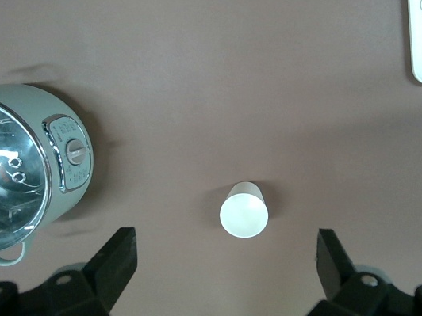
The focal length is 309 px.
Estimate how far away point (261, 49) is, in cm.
52.3
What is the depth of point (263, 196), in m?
0.57
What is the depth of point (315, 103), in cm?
53.6
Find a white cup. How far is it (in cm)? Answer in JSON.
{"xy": [243, 210], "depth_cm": 47.9}
